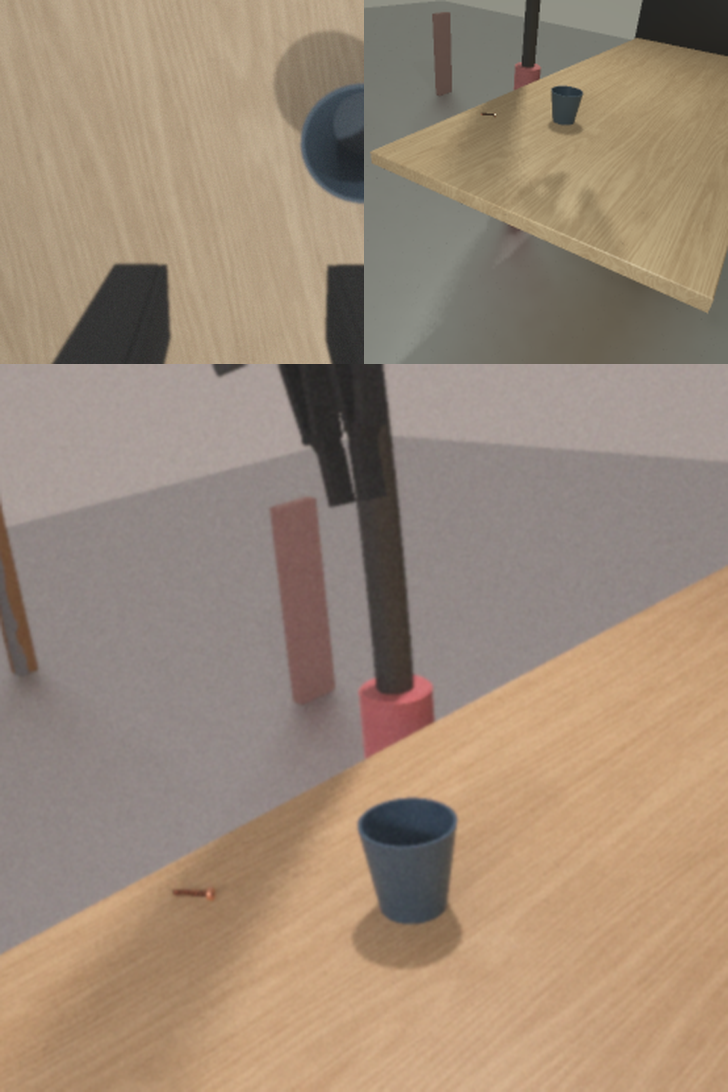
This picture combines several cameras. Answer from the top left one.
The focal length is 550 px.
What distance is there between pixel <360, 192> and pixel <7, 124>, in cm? About 34.9 centimeters, straight-line.
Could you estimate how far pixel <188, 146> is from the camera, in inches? It's about 19.1 inches away.
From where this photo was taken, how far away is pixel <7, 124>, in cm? The depth is 54.7 centimeters.
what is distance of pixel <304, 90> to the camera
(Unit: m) Its depth is about 0.435 meters.
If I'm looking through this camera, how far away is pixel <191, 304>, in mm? 531 millimeters from the camera.
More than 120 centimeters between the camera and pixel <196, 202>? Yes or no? no
